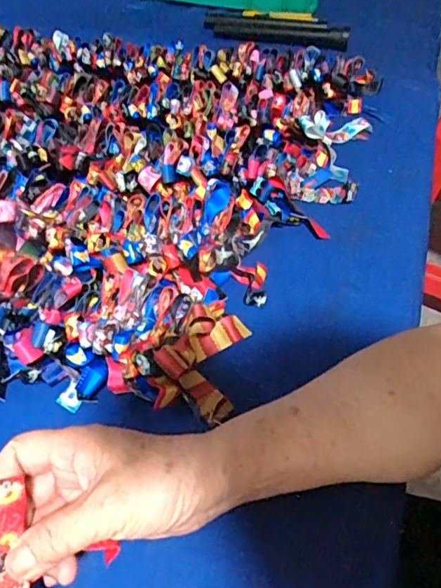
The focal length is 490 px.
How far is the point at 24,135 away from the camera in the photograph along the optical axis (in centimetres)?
61.9

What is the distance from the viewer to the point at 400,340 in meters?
0.378

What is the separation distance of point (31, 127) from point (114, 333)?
1.194ft

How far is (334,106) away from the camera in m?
0.685

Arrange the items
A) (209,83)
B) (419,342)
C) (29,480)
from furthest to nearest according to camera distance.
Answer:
(209,83) → (419,342) → (29,480)

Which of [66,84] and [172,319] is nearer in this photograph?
[172,319]

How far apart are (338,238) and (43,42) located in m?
0.574

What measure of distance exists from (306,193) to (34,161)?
0.329 metres

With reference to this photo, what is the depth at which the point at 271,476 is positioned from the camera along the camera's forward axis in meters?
0.324

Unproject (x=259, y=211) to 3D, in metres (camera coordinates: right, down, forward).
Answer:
(0.043, -0.094, 0.549)

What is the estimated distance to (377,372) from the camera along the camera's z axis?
35.8cm

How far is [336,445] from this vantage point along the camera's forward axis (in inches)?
13.06

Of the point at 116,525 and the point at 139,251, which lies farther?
the point at 139,251

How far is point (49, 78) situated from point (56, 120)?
4.98 inches

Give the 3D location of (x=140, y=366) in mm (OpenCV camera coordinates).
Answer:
(-64, 58, 389)

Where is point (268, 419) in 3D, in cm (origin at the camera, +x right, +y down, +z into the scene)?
(3.2, 8.3, 32.8)

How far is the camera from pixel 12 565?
0.881 ft

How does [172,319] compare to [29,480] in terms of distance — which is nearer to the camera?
[29,480]

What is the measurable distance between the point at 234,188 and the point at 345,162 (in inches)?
6.00

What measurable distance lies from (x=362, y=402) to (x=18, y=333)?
0.280 meters

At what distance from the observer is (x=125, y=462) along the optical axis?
0.286 meters

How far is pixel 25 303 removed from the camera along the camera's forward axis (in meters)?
0.453

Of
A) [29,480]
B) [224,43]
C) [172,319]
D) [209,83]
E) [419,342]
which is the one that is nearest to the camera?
[29,480]
